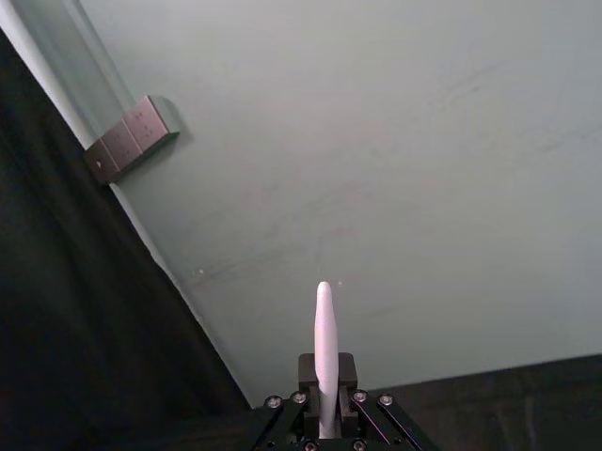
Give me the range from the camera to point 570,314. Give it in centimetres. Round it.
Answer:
64 cm.
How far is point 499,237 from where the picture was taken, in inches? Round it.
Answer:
25 in.
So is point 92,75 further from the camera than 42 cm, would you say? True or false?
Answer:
True.
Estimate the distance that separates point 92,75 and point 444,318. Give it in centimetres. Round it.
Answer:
93 cm.
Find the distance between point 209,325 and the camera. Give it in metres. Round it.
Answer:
0.98 m.
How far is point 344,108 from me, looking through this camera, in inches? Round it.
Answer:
26 in.
